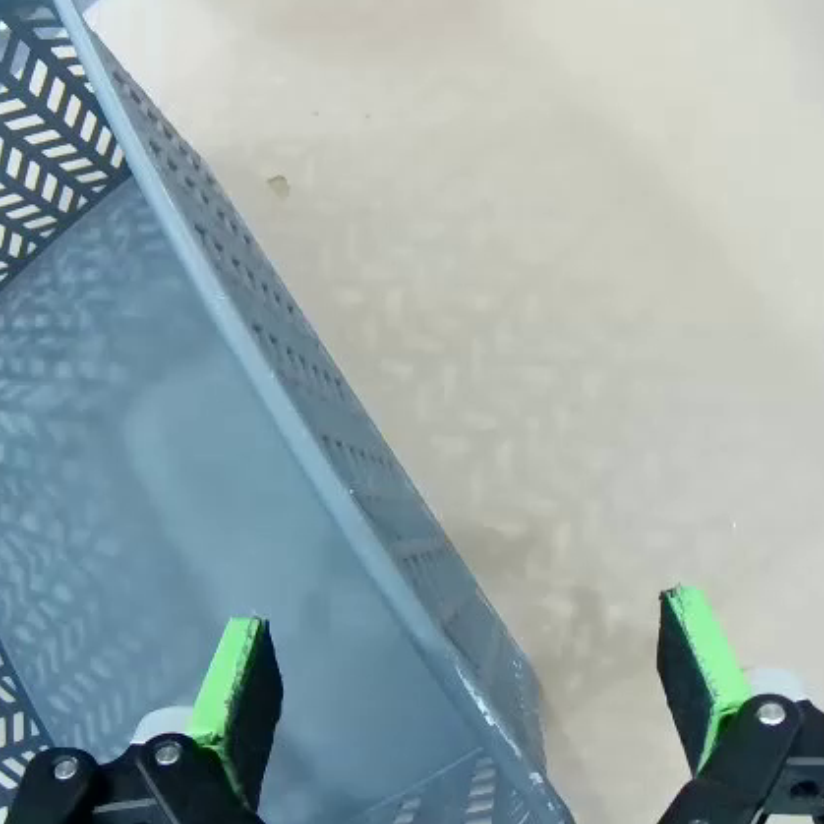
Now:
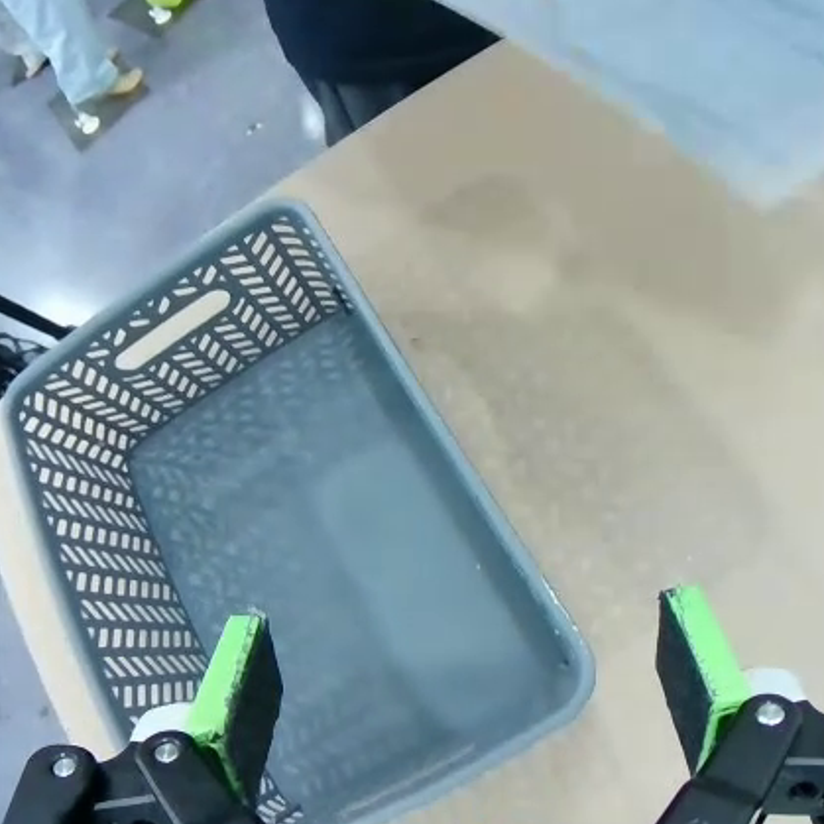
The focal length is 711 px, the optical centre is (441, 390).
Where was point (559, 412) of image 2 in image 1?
[510, 283]
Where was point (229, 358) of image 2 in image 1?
[8, 236]
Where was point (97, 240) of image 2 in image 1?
hidden
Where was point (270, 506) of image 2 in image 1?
[73, 455]
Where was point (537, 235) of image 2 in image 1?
[470, 14]
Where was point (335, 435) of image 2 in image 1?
[157, 339]
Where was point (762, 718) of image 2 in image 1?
on the gripper
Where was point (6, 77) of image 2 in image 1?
out of view
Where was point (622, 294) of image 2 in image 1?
[608, 94]
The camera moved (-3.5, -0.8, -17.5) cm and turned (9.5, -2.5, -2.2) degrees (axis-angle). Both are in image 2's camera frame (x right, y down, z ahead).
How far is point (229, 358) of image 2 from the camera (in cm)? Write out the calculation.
Match in image 1: (8, 236)
Lens distortion: too large to triangulate
Depth ≈ 46.1 cm
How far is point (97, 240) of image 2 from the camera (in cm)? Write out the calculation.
Match in image 1: hidden, so can't triangulate
Depth ≈ 169.7 cm
